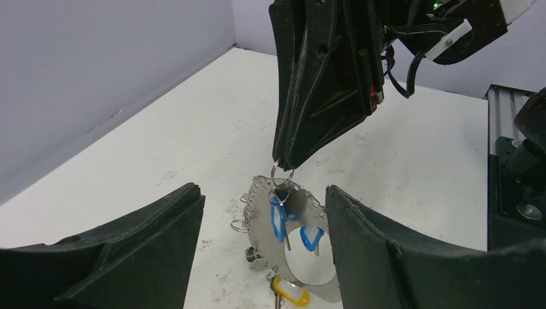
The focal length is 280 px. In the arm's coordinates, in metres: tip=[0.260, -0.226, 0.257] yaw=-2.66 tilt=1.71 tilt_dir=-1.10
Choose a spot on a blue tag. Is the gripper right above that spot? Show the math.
Blue tag: pixel (311, 233)
Spot straight below the gripper: below the picture
Error right in the picture ≈ 0.033 m
Error up in the picture ≈ 0.016 m
Picture right, in the arm's axes = (cos(yaw), sin(yaw)) = (cos(-2.66), sin(-2.66)) = (-0.886, -0.463)
Picture up, in the arm's axes = (-sin(yaw), cos(yaw)) = (0.463, -0.886)
Move = error right × picture right + error up × picture up = 0.033 × (-0.886, -0.463) + 0.016 × (0.463, -0.886) = (-0.022, -0.029) m
Target = tip + move = (0.260, -0.226) + (-0.022, -0.029) = (0.238, -0.255) m
Distance to move = √((-0.022)² + (-0.029)²) = 0.036 m
Lined up (within 0.02 m)? 0.036 ≥ 0.02, so no
